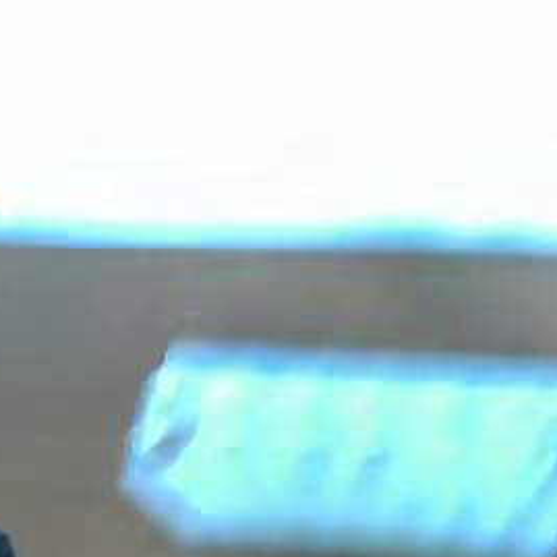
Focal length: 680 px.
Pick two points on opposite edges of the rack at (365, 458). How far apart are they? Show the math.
Physical span ≈ 11.0 cm
Edges: (362, 552), (371, 353)
Span in pixels = √((371 - 362)² + (552 - 353)²) = 199 px
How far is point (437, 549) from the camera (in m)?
0.32
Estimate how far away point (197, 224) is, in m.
0.44
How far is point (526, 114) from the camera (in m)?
0.34
